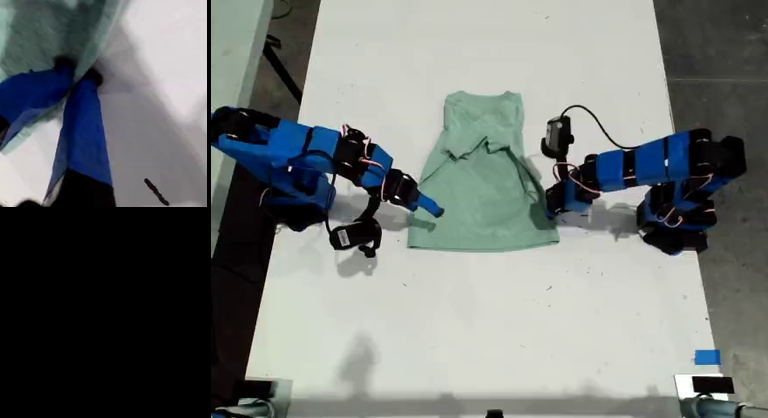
What's the additional depth of the spot at (204, 203) compared with the spot at (172, 16)? Report lengths in metres.

About 0.038 m.

What's the range from the camera to the spot at (168, 154)? Report lengths in metres.

That's 0.143 m.

If I'm looking through this camera, how far away is the spot at (195, 156)? Report lengths in metres.

The spot at (195, 156) sits about 0.138 m away.

What's the straight distance from the spot at (168, 154) over to the spot at (175, 42)? Report lengths in metres.

Just about 0.051 m.

Camera-to-spot at (175, 42) range? Report lengths in metres.

Roughly 0.117 m from the viewpoint.

